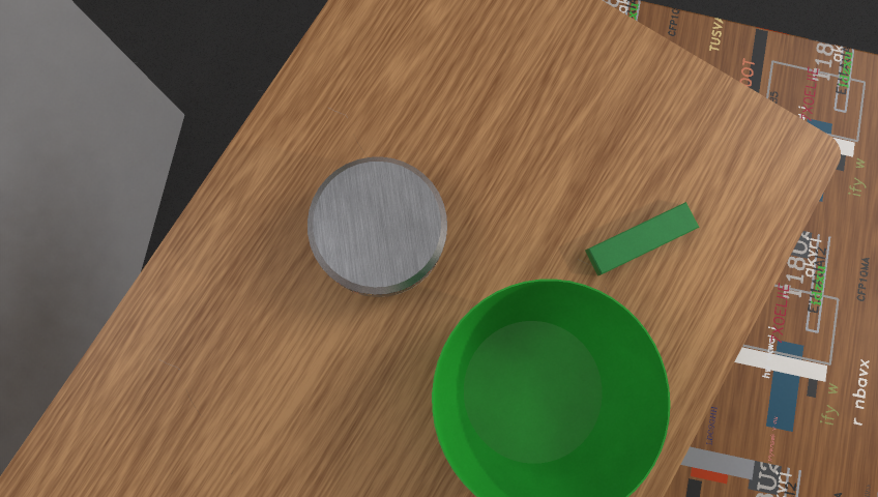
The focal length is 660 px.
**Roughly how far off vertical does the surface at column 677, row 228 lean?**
90°

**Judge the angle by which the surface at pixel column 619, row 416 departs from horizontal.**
58°

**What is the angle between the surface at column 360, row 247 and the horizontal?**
0°

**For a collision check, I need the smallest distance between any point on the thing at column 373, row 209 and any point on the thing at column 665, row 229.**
0.093 metres

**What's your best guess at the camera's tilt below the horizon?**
82°

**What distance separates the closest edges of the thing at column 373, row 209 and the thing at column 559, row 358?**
0.037 metres

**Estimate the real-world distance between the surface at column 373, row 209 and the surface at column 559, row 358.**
0.151 metres

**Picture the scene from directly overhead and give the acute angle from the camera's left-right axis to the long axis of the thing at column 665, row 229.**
25°

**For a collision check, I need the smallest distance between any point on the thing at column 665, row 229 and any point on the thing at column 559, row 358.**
0.034 metres

